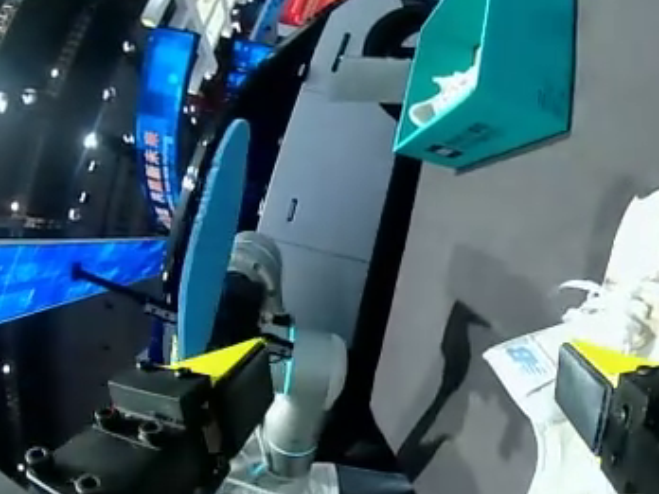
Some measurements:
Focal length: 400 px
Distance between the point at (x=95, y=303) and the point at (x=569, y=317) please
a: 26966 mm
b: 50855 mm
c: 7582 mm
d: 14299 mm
c
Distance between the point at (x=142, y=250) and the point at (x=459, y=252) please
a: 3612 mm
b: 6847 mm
b
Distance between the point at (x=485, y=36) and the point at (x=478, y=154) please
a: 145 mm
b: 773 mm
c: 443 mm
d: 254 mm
d
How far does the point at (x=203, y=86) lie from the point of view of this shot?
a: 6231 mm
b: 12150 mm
a
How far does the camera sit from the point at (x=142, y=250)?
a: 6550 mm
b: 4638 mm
a
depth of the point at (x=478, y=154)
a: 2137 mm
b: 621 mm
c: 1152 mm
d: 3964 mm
b
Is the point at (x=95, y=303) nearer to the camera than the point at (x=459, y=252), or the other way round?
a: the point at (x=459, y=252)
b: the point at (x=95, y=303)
a
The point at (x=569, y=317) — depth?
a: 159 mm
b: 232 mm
b
